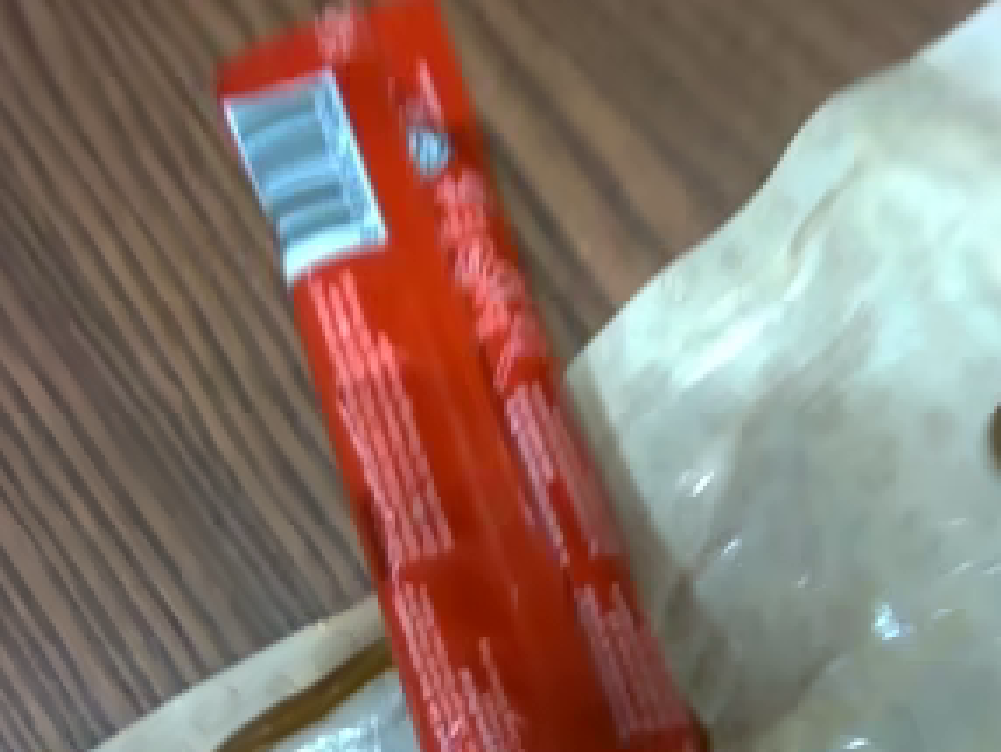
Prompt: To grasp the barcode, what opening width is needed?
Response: 1.4cm wide.

